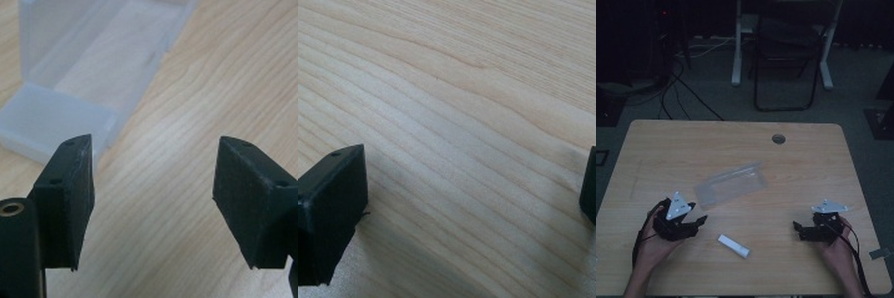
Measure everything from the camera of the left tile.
How far is point [32, 279] from me, looking through this camera?
1: 0.084m 2: 0.143m 3: 0.050m 4: 0.029m
3
Distance of point [219, 273] from camera < 0.07m?
1: No 2: Yes
1
Estimate the camera's range to point [235, 190].
1: 0.093m 2: 0.135m
1
Need the farther of point [294, 99] and point [110, 139] from the camera.
1: point [110, 139] 2: point [294, 99]
2
